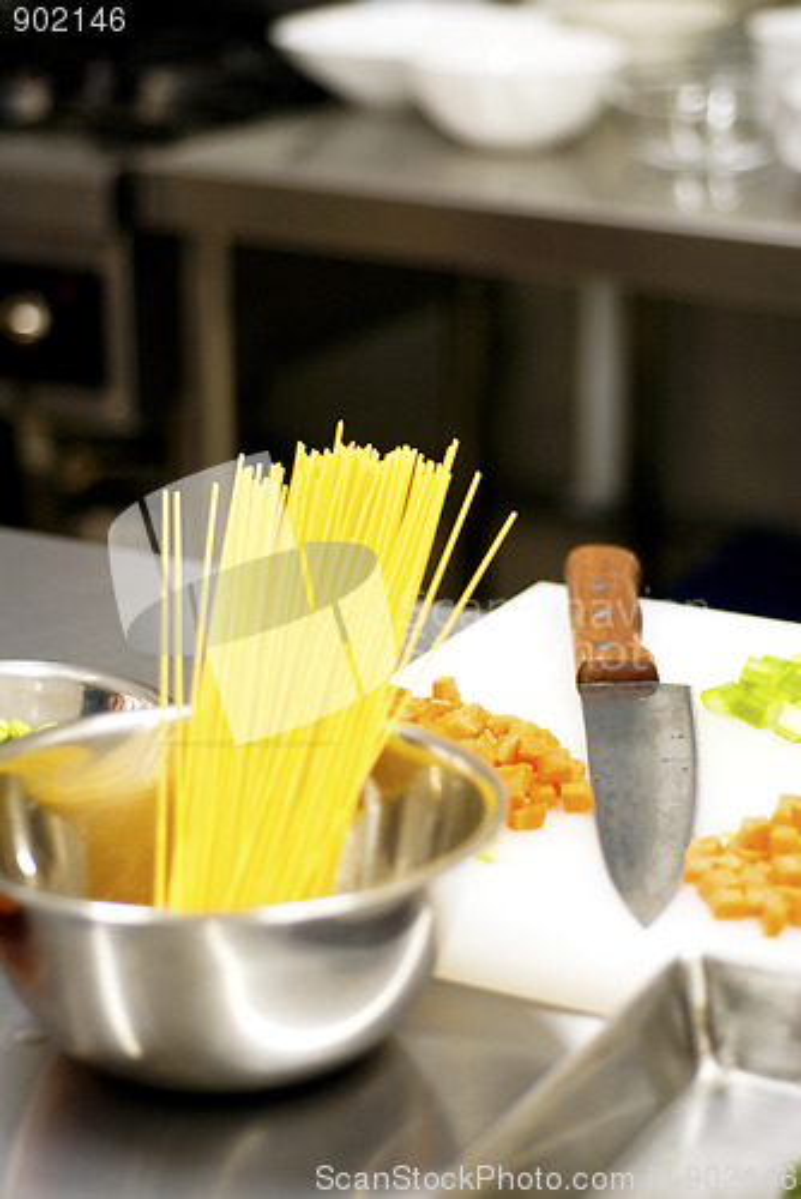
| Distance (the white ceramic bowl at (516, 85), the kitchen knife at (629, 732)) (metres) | 1.13 |
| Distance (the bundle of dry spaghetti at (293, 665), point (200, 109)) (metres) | 1.58 |
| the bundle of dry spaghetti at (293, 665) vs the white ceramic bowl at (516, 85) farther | white ceramic bowl |
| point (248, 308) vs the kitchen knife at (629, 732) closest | kitchen knife at (629, 732) |
